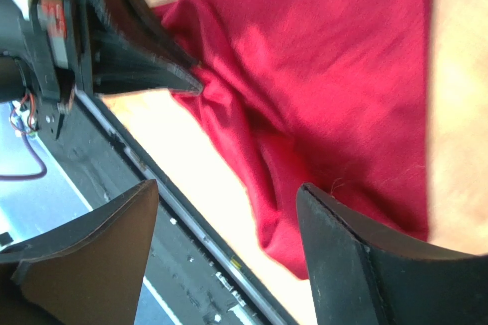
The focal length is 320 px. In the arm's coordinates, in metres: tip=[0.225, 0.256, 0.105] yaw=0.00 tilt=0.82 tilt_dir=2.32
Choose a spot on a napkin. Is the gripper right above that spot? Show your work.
Napkin: at (331, 83)
Spot straight below the gripper: (307, 139)
Error right in the picture ~ 0.014 m
Error up in the picture ~ 0.039 m
Picture right, in the arm's axes = (cos(yaw), sin(yaw)) = (cos(0.00), sin(0.00)) = (1.000, 0.000)
Picture up, in the arm's axes = (-sin(yaw), cos(yaw)) = (0.000, 1.000)
Move = error right * picture right + error up * picture up = 0.014 * (1.000, 0.000) + 0.039 * (0.000, 1.000) = (0.014, 0.039) m
Target = tip + move = (0.225, 0.256) + (0.014, 0.039) = (0.239, 0.295) m
Length of the move = sqrt(0.014**2 + 0.039**2) = 0.041 m
Lined up (within 0.02 m)? 0.041 >= 0.02, so no
